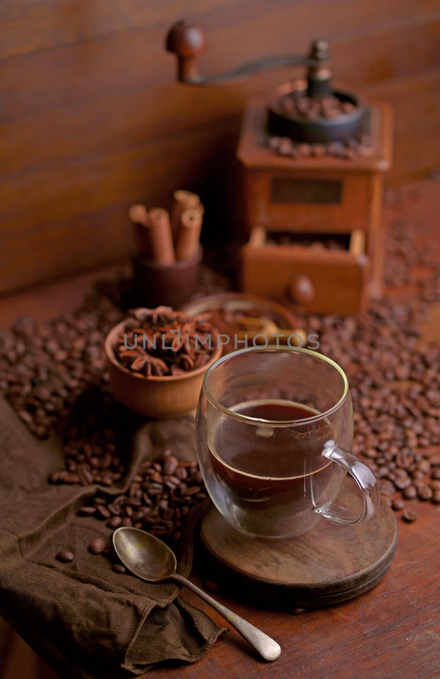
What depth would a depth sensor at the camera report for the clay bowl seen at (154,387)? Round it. 68cm
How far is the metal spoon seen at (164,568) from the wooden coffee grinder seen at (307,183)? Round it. 35cm
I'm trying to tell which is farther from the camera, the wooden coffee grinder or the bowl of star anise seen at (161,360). the wooden coffee grinder
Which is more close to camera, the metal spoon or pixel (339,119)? the metal spoon
